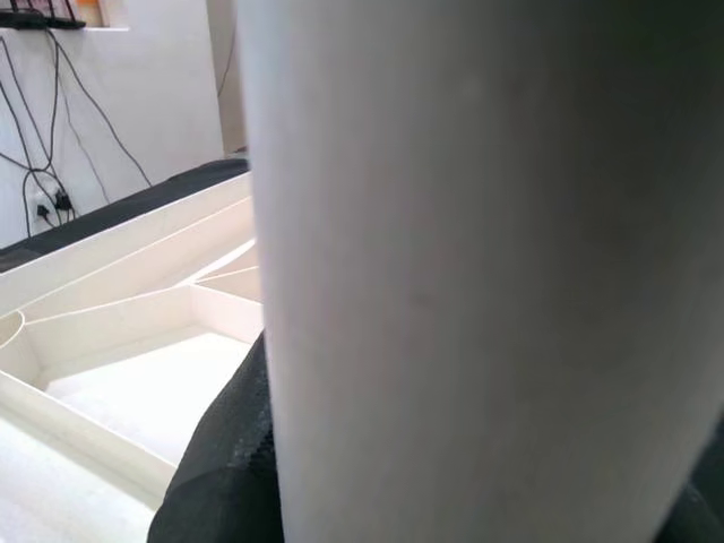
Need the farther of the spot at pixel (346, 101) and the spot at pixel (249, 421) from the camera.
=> the spot at pixel (249, 421)
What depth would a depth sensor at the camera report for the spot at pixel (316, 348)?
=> 2.1 inches
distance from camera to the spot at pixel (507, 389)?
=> 2.0 inches
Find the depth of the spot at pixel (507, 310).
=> 1.8 inches
